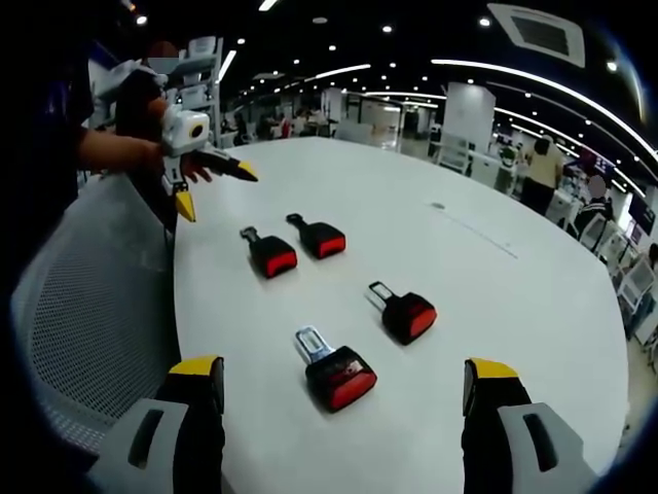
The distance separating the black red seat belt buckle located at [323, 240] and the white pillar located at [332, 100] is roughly 648.0 cm.
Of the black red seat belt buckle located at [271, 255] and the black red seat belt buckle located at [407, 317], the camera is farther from the black red seat belt buckle located at [271, 255].
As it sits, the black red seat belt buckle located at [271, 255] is 3.5 cm tall.
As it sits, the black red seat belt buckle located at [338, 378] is 3.2 cm tall.
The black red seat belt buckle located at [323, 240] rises 3.4 cm from the table.
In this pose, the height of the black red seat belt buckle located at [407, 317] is 3.4 cm.
